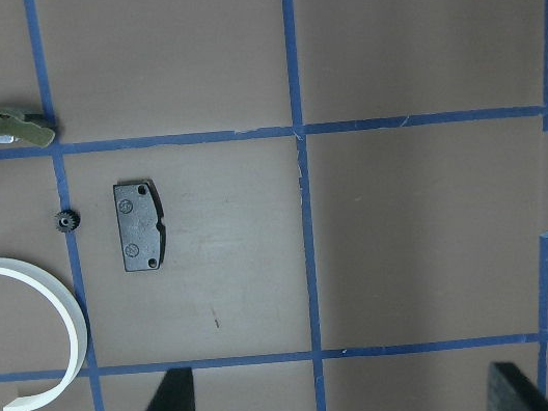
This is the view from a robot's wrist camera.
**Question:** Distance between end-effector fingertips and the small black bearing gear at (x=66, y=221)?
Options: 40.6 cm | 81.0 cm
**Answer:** 40.6 cm

